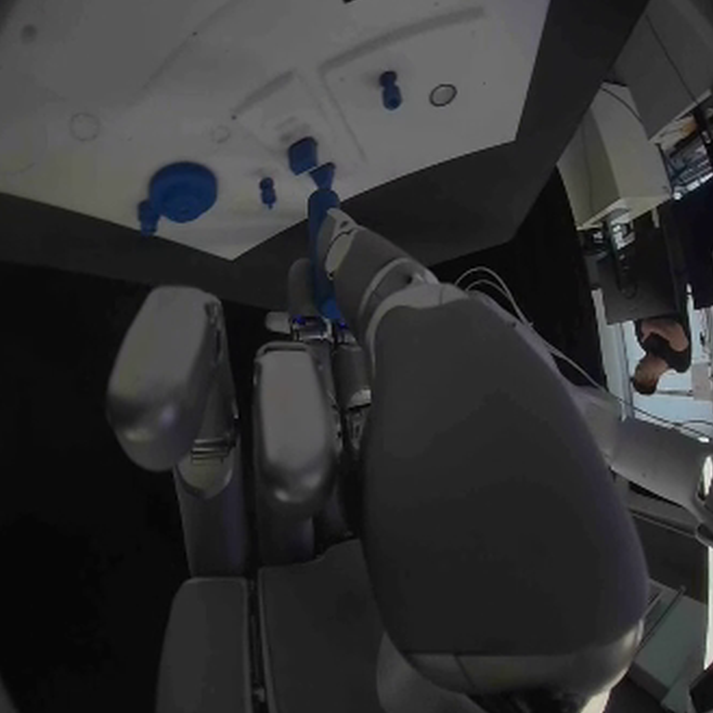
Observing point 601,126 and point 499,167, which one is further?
point 601,126

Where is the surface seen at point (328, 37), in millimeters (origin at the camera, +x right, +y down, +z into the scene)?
(-24, -155, 139)

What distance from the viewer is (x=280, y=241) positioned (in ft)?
1.250

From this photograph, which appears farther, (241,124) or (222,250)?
(222,250)

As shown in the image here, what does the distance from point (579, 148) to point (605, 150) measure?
178mm

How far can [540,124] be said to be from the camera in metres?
0.238

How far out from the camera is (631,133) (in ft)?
2.964

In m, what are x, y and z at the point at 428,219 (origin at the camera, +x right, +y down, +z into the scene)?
(0.110, -0.176, 0.435)

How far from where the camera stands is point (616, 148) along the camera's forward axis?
0.924 meters

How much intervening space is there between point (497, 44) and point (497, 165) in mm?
185

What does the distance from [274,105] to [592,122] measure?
164.0 cm

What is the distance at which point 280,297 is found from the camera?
23.17 inches

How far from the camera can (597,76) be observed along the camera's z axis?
0.539ft

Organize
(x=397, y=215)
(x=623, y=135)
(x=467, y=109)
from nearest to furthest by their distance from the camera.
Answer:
(x=467, y=109) → (x=397, y=215) → (x=623, y=135)

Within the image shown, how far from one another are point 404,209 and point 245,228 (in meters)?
0.211

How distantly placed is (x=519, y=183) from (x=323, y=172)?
0.303 meters

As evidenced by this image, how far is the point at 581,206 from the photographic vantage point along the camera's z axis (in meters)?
1.211

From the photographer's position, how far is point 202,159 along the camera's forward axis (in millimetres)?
202

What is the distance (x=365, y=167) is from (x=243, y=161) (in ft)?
0.391

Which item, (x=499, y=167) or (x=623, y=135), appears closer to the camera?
(x=499, y=167)

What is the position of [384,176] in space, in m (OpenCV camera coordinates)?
(0.027, -0.160, 0.299)

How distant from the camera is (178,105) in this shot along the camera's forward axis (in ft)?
0.481

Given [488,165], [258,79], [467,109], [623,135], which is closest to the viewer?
[258,79]
